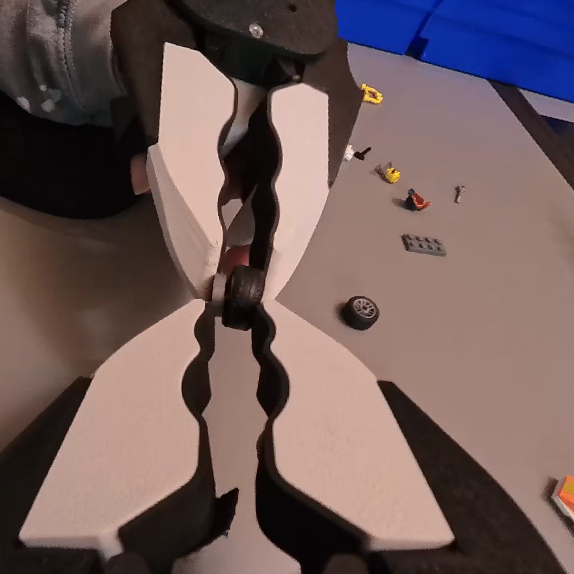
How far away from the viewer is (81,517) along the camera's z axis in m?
0.058

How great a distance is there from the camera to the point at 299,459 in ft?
0.241

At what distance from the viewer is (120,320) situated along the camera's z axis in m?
0.215

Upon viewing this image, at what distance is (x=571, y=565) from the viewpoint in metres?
0.211

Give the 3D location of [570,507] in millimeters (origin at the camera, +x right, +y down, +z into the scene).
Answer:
(143, 116, 225)

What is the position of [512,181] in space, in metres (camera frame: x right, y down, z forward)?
(0.217, -0.099, 0.470)

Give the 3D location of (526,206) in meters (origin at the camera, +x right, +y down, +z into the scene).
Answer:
(0.220, -0.070, 0.445)

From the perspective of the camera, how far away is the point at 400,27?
579 millimetres

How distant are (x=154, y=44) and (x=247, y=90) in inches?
1.81

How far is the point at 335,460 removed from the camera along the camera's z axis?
0.244 ft

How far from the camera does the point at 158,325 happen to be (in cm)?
11.0

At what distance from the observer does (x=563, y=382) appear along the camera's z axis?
0.975ft

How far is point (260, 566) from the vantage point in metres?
0.162

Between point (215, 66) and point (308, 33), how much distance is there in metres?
0.040
